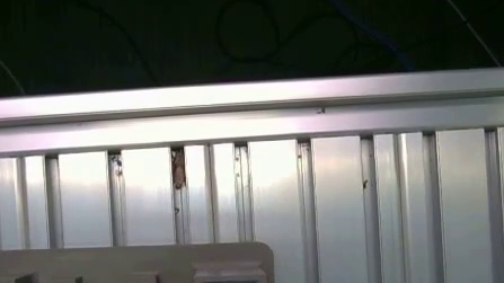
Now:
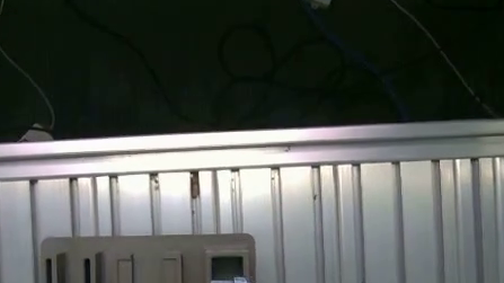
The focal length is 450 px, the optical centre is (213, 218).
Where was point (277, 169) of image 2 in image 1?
[307, 142]
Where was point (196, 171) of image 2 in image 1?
[181, 147]
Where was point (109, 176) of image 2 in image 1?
[46, 155]
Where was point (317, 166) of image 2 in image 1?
[368, 136]
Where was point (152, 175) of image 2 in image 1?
[113, 153]
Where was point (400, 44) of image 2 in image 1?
[422, 18]
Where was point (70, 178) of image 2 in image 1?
out of view
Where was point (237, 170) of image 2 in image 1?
[244, 144]
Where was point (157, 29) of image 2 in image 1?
[144, 5]
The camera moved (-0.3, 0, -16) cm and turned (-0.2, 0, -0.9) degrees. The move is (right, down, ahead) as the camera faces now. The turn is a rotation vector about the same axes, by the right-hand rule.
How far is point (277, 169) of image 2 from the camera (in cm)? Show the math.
Same point in image 1: (307, 142)
Lens distortion: small
Corrected for the turn = (307, 142) rotated by (0.2, 0, 0.9) degrees = (308, 142)
Parallax in x = 308 - 277 = 31 px
Pixels from centre = 308 - 213 = 95 px
Depth = (focal length · move right - pixels from centre · move ahead) / parallax = (450 · (-0.3) - 95 · (-16)) / 31 = (-135 - (-1520)) / 31 = 1385 / 31 = 44.7 cm
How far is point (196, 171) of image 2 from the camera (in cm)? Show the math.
Same point in image 1: (181, 147)
Lens distortion: small
Corrected for the turn = (181, 147) rotated by (0.2, 0, 0.9) degrees = (182, 145)
Parallax in y = 145 - 171 = -26 px
Pixels from centre = 145 - 218 = -73 px
Depth = (focal length · move down - pixels from centre · move ahead) / parallax = (450 · 0 - (-73) · (-16)) / (-26) = (0 - 1168) / (-26) = -1168 / (-26) = 44.9 cm
